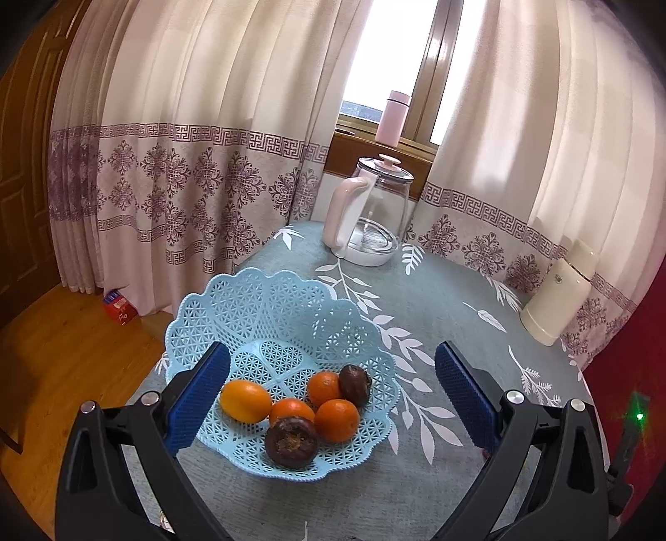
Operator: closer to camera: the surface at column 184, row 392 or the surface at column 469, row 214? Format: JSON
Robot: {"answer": "surface at column 184, row 392"}
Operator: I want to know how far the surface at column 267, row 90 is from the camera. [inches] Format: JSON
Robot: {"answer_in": 20.2}
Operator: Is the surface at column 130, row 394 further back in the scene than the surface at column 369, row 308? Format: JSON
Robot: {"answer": true}
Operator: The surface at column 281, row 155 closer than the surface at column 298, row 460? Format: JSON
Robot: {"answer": false}
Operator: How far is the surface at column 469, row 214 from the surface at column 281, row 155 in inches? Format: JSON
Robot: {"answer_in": 20.6}
